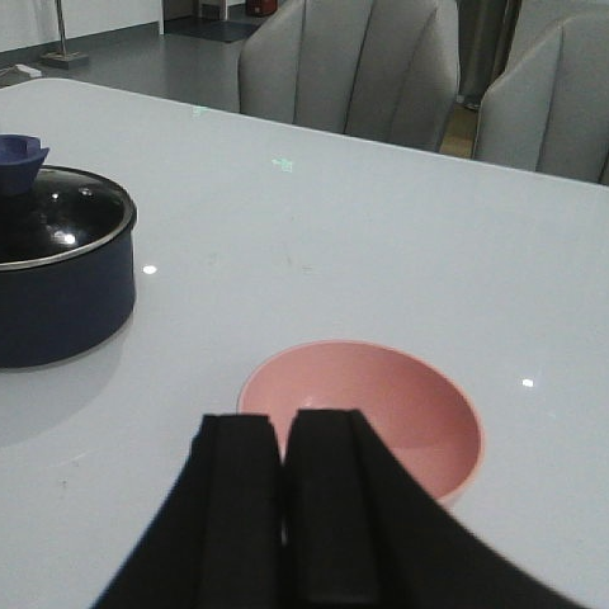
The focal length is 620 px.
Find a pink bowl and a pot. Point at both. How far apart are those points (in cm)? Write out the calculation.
Pink bowl: pixel (428, 424), depth ≈ 38.5 cm
Pot: pixel (15, 279), depth ≈ 40.8 cm
Difference across the image ≈ 27.7 cm
Depth difference = 40.8 − 38.5 = 2.3 cm
Total distance = √(difference across the image² + depth difference²) = √(27.7² + 2.3²) = 27.8 cm
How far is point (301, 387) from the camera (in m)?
0.399
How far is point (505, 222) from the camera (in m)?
0.710
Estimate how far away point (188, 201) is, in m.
0.718
